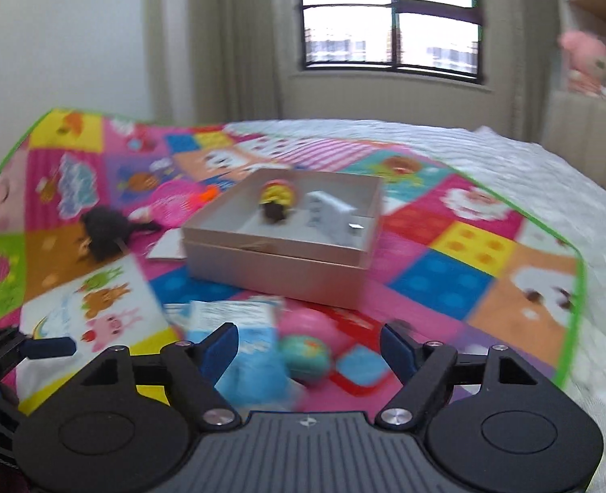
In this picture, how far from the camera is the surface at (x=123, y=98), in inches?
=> 47.0 inches.
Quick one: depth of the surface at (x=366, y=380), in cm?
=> 20.7 centimetres.
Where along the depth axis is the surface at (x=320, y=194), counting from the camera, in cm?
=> 39.6 centimetres.
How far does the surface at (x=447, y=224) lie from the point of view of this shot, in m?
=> 0.403 metres.
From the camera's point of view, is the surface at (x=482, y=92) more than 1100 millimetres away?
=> Yep.
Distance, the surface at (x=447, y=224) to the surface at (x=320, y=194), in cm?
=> 19.0 centimetres.
